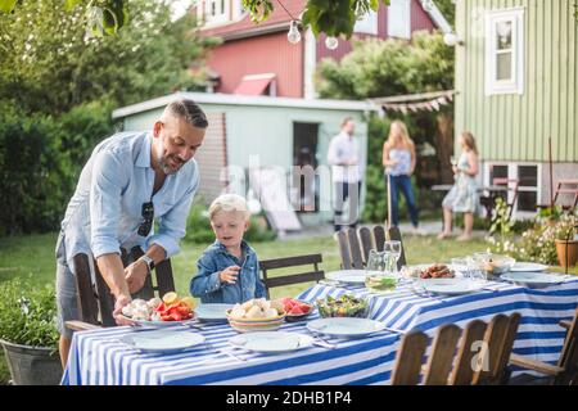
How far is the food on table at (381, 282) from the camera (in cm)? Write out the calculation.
Edges: (364, 282), (398, 282)
Physical size ≈ 15.7 cm
Size in pixels = 398 − 364 = 34 px
Focal length ≈ 780 px
Distance from the camera = focal length × physical size ÷ size in pixels = 780 × 15.7 ÷ 34 = 360.2 cm
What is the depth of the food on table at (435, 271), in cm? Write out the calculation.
Edges: (420, 272), (454, 272)
Physical size ≈ 17.5 cm
Size in pixels = 454 − 420 = 34 px
Distance from the camera = focal length × physical size ÷ size in pixels = 780 × 17.5 ÷ 34 = 401.5 cm
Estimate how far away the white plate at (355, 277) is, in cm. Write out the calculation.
Edges: (325, 278), (379, 272)
Physical size ≈ 29.3 cm
Size in pixels = √((379 − 325)² + (278 − 272)²) = 54 px
Distance from the camera = focal length × physical size ÷ size in pixels = 780 × 29.3 ÷ 54 = 423.2 cm
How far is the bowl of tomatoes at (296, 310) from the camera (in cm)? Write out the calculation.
Edges: (282, 307), (313, 307)
Physical size ≈ 12.6 cm
Size in pixels = 313 − 282 = 31 px
Distance from the camera = focal length × physical size ÷ size in pixels = 780 × 12.6 ÷ 31 = 317.0 cm
